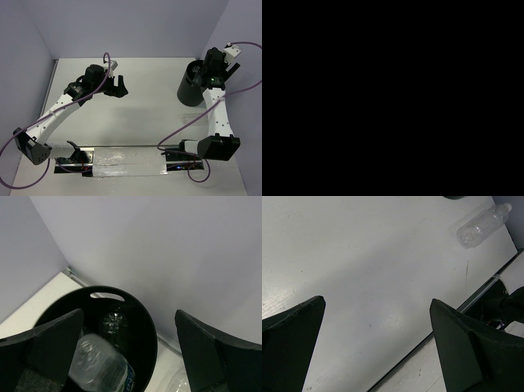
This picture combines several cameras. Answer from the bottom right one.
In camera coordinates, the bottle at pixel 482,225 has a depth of 55.9 cm.
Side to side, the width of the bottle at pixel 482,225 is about 6.7 cm.
